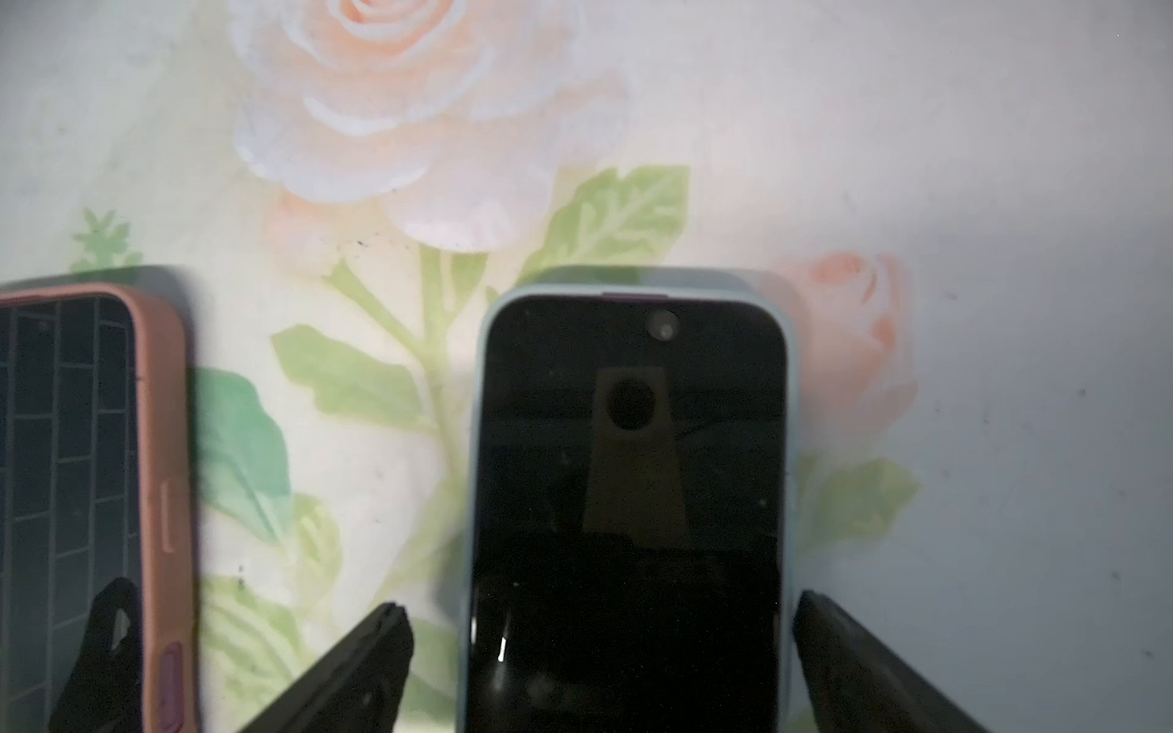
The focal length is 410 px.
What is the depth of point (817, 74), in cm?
10.8
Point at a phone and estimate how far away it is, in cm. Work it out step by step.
Position in the image: (629, 609)
Endpoints: (471, 506), (789, 514)
Span in pixels = √((789 − 471)² + (514 − 506)²) = 318 px
True span ≈ 7.3 cm
Depth = focal length × true span ÷ span in pixels = 410 × 7.3 ÷ 318 = 9.4 cm
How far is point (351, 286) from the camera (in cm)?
11.4
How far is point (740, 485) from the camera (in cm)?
9.3
